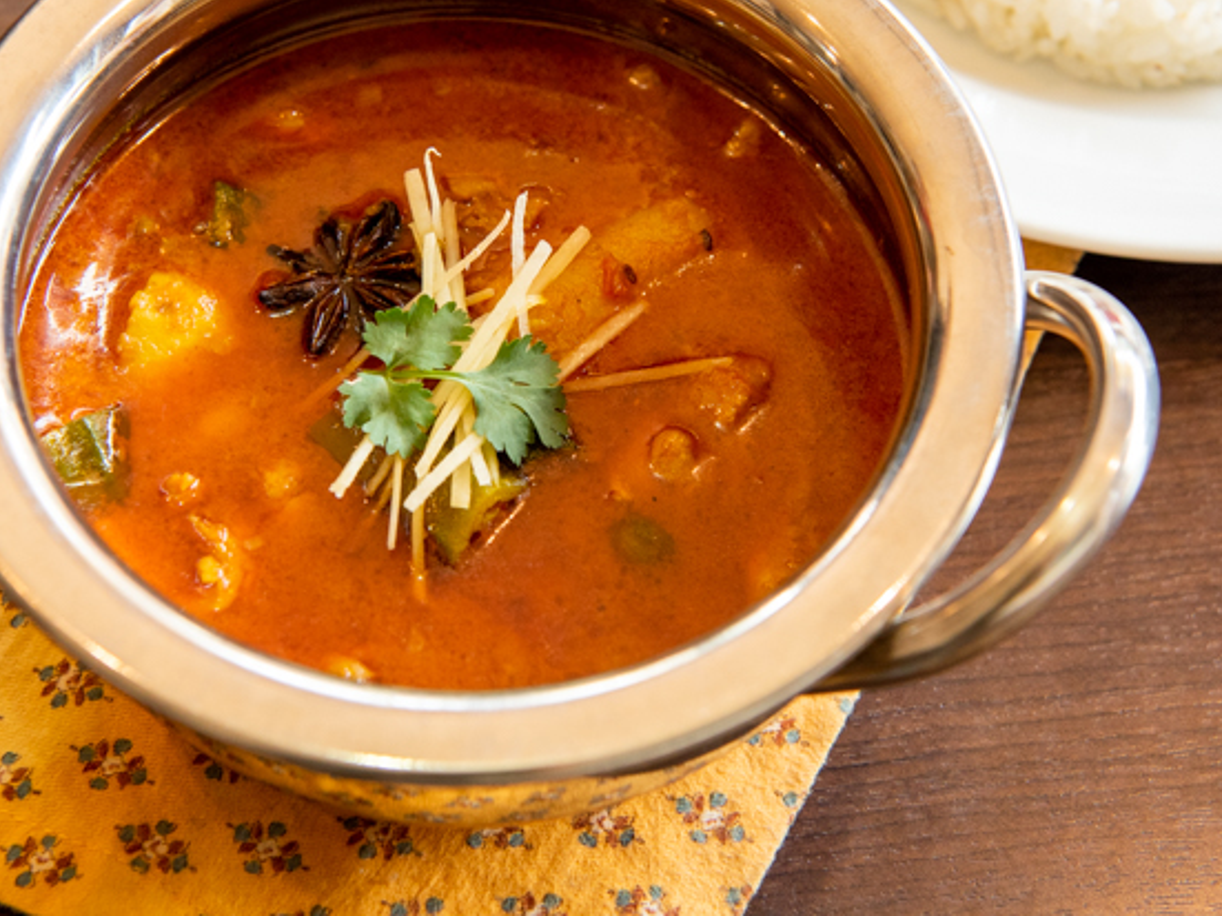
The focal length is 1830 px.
Query: What depth would a depth sensor at the camera report for the cilantro sprig? In cm, please. Round it. Use a full sentence.
Result: The distance between the lens and the cilantro sprig is 31 centimeters.
Query: The surface at (85, 710) and the surface at (1203, 318): how much farther off is the second one? In cm, please. Round it. Use a full sentence.
Result: The offset in depth of the surface at (1203, 318) relative to the surface at (85, 710) is 7 centimeters.
Query: I'd like to know which is nearer the camera: the star anise or the surface at (832, 595). Use a full sentence.
Result: Depth-wise, of the star anise and the surface at (832, 595), the nearer is the surface at (832, 595).
Query: Which sits in front relative to the camera, the surface at (626, 750) or the julienned ginger garnish? Use a full sentence.
Result: Between the surface at (626, 750) and the julienned ginger garnish, the one that comes first in depth is the surface at (626, 750).
Query: Distance of the surface at (1203, 318) relative to the cilantro sprig seen at (431, 358)? In cm, please. Round it. Use a full sentence.
Result: Going straight from the cilantro sprig seen at (431, 358) to the surface at (1203, 318) covers 19 centimeters.
Query: need distance the surface at (626, 750) to the julienned ginger garnish seen at (455, 369)
In cm, please. Round it. Use a full sentence.
Result: The surface at (626, 750) and the julienned ginger garnish seen at (455, 369) sit about 8 centimeters from each other.
Query: Estimate the real-world distance between the star anise seen at (342, 276) and the surface at (832, 595). In cm, please. Round it. Use a full sentence.
Result: In the real scene, the star anise seen at (342, 276) and the surface at (832, 595) are separated by 11 centimeters, point to point.
